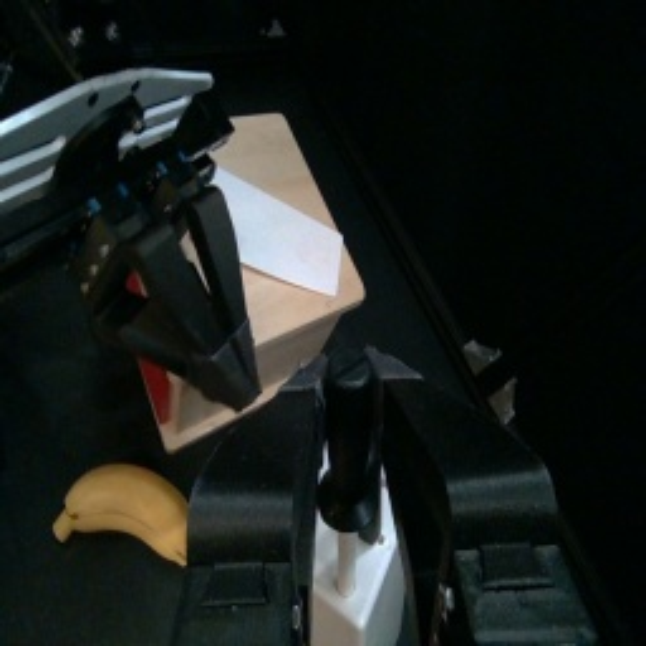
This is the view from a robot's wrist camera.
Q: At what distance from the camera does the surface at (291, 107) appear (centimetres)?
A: 50.9 centimetres.
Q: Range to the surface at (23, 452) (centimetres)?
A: 25.8 centimetres.
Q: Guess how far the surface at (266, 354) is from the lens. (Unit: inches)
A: 10.5 inches.
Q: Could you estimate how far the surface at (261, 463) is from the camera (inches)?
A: 3.1 inches.
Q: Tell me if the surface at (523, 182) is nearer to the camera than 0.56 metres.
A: Yes.
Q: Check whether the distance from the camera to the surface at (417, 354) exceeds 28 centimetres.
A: Yes.
